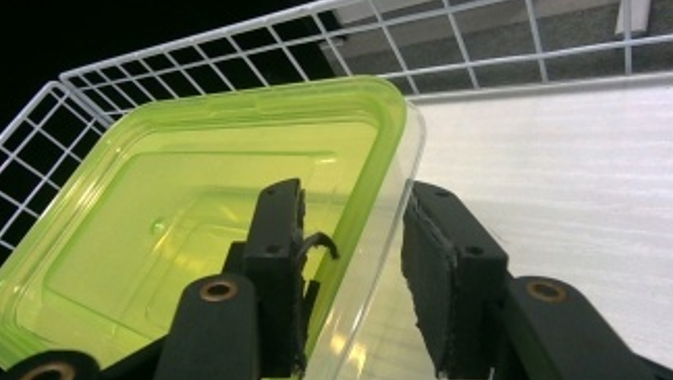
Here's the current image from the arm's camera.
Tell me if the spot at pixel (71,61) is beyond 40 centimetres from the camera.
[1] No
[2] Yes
2
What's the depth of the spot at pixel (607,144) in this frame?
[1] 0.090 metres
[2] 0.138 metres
2
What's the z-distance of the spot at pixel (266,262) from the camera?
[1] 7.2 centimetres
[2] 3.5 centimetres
1
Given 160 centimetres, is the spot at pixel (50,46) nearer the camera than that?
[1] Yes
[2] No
1
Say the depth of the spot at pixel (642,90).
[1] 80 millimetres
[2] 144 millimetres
2
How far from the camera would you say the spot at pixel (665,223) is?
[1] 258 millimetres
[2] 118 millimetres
2
